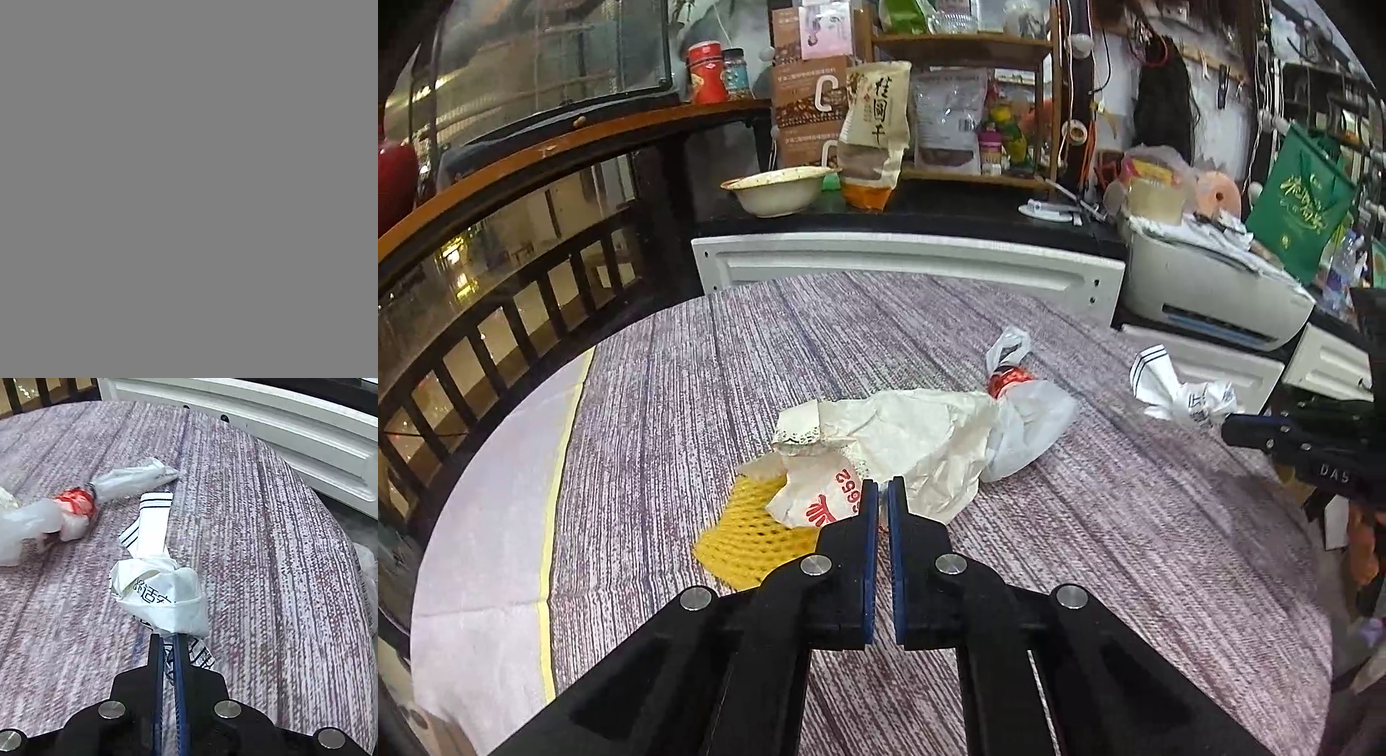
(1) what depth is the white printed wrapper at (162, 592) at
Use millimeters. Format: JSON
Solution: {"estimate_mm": 120}
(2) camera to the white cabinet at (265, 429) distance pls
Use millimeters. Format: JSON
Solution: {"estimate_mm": 497}
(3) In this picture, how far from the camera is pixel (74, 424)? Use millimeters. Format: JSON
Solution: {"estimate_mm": 420}
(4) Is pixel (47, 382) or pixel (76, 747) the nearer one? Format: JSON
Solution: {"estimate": "pixel (76, 747)"}
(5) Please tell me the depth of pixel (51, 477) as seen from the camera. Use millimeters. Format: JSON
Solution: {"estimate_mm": 322}
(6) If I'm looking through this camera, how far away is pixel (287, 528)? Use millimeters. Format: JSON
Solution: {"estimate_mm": 233}
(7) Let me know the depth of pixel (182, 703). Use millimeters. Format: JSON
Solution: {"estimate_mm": 81}
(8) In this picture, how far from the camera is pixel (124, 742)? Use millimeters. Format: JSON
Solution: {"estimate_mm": 69}
